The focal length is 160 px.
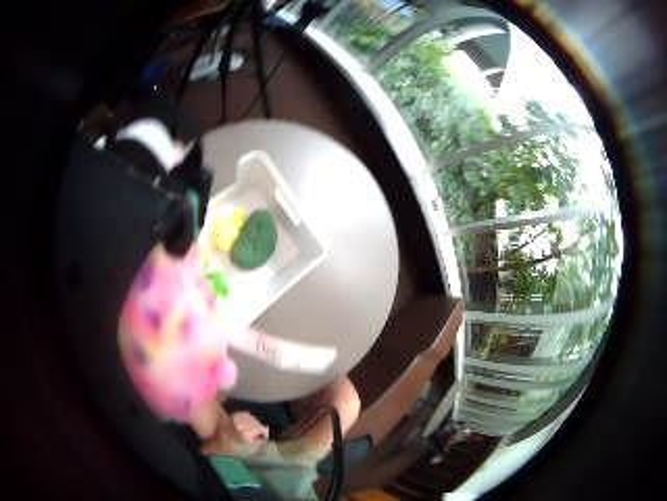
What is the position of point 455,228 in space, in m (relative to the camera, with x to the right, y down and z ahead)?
(1.121, -0.122, 1.287)

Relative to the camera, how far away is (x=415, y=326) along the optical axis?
3.413 ft

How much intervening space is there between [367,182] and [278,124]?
41.2cm

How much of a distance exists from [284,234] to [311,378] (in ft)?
1.53

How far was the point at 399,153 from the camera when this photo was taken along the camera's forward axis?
42.51 inches

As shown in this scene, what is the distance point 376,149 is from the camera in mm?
1377

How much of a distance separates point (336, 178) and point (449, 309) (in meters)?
1.25

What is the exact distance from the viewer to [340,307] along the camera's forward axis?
48.1 cm

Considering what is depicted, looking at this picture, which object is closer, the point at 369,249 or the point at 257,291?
the point at 257,291

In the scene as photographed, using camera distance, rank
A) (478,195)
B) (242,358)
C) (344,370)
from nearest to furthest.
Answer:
(242,358), (344,370), (478,195)

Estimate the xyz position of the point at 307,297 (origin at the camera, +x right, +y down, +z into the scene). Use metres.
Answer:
(-0.091, 0.166, 0.444)

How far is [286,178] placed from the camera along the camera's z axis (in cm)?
45.8

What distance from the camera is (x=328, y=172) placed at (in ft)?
1.74

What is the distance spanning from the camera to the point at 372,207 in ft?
1.96

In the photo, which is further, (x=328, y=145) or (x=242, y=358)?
(x=328, y=145)

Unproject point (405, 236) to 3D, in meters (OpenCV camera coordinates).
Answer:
(0.664, -0.043, 1.489)

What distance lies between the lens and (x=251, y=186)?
0.36m

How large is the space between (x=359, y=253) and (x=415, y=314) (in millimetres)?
1026

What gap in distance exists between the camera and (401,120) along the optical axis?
1187 millimetres

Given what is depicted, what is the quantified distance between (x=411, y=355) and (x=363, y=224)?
0.91 meters

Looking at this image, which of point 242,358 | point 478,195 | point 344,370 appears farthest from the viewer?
point 478,195

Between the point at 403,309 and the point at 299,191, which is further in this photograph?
the point at 403,309

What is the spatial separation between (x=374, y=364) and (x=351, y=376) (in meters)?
0.17
